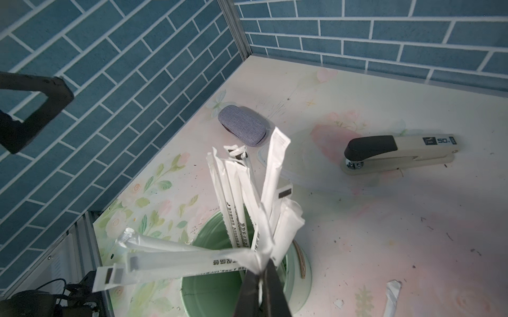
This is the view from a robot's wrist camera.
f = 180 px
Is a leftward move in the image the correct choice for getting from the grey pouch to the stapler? no
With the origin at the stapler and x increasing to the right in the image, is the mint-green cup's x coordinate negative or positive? negative
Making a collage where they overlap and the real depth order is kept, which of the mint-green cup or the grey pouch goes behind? the grey pouch
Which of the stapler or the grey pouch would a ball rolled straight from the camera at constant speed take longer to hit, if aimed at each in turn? the grey pouch
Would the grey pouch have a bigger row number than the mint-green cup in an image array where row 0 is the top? no
